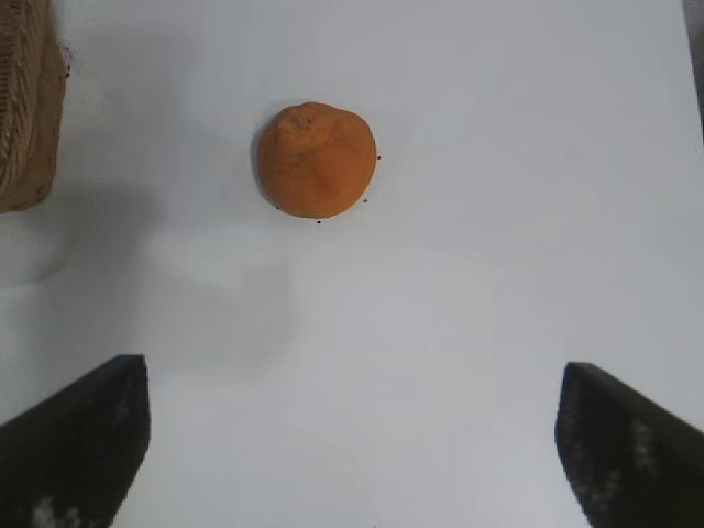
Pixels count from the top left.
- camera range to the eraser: no eraser in this image
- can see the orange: yes
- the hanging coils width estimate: not visible
